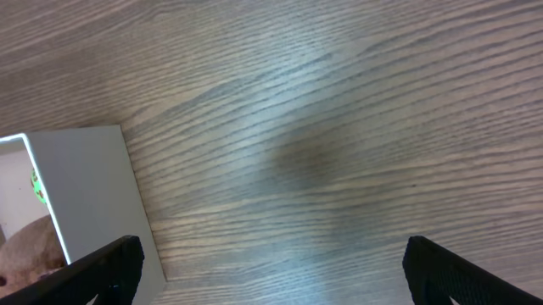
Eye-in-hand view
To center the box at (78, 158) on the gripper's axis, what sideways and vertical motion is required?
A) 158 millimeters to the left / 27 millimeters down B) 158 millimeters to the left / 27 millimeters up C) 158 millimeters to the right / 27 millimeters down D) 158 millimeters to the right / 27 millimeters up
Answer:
A
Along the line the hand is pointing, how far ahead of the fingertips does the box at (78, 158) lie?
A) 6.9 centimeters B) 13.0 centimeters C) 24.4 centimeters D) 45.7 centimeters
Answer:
B
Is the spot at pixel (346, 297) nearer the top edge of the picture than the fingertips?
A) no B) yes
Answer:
A
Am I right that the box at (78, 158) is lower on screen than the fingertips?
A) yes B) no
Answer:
B
